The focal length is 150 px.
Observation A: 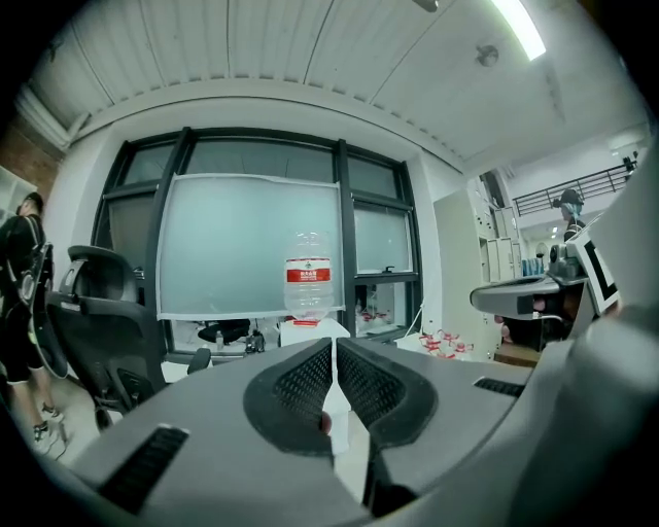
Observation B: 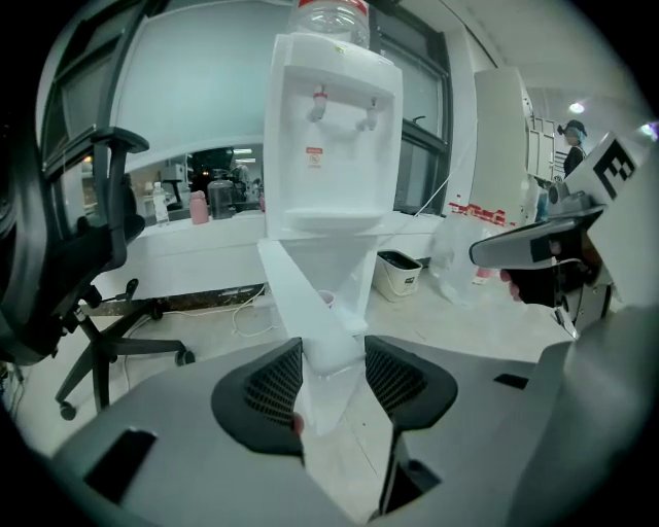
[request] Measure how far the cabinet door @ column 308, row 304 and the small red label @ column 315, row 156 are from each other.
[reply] 28.6 cm.
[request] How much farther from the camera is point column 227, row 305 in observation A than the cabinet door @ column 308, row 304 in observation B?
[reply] 90.9 cm.
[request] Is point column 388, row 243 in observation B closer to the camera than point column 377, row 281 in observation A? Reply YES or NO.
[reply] YES.
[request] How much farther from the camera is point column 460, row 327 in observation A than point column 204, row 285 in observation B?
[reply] 56.8 cm.
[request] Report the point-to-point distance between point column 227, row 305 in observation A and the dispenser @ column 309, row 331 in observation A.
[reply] 82.0 cm.
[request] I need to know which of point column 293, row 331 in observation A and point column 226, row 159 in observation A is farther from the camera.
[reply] Point column 226, row 159 in observation A.
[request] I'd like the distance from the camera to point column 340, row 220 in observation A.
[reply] 141.9 cm.
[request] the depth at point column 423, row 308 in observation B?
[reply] 68.3 cm.
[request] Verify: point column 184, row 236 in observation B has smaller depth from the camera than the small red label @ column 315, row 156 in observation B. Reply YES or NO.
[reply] NO.
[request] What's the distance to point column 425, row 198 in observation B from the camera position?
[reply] 136.6 cm.
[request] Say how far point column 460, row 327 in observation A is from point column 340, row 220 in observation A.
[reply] 151.4 cm.
